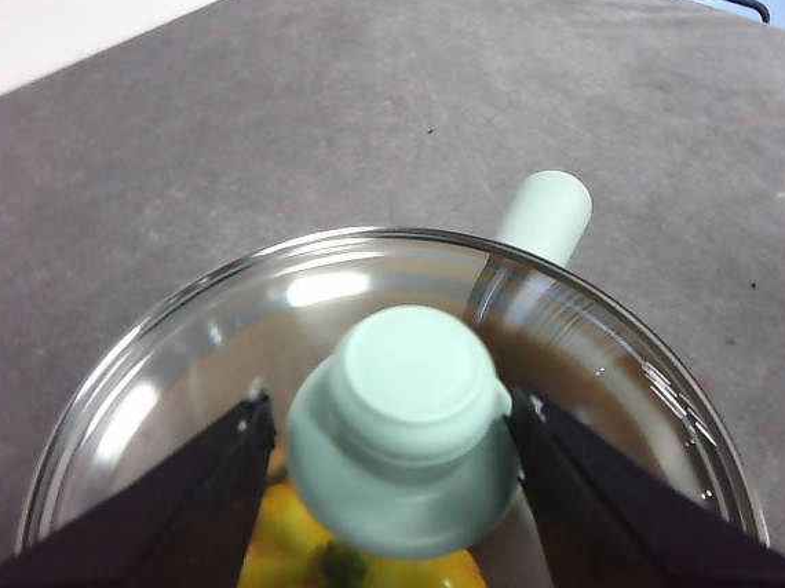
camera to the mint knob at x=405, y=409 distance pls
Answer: It's about 10.6 centimetres away.
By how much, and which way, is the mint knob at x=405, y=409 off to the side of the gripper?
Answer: It comes to 0.1 centimetres right.
